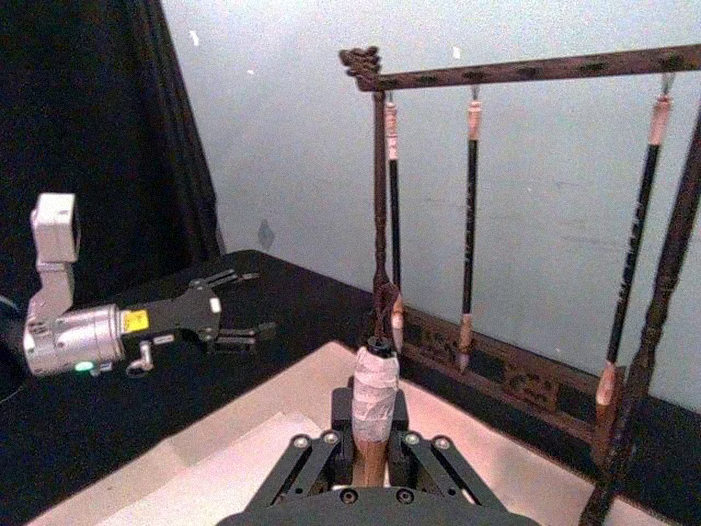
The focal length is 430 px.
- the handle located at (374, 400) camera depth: 13.0cm
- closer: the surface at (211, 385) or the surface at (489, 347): the surface at (489, 347)
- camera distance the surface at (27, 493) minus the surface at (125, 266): -56.2cm
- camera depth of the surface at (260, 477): 41.0cm
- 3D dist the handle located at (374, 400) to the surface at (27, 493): 47.7cm
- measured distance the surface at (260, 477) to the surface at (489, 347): 24.9cm
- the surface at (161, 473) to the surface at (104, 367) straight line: 12.5cm
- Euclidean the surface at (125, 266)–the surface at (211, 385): 57.1cm
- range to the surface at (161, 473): 42.6cm
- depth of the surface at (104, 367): 45.2cm
